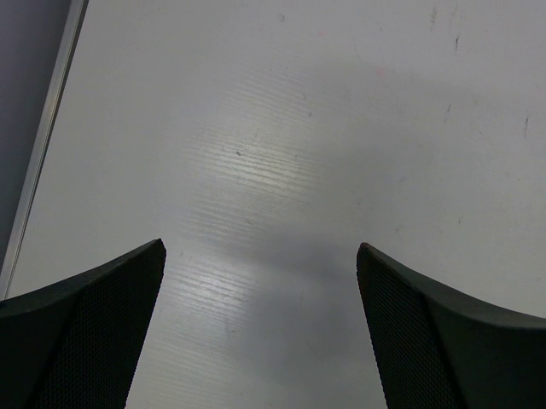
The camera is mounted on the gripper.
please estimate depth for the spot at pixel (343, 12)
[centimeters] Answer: About 26.8 centimetres from the camera.
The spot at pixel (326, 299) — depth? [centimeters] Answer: That's 26.6 centimetres.
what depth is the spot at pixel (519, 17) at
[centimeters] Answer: The spot at pixel (519, 17) sits about 26.7 centimetres away.
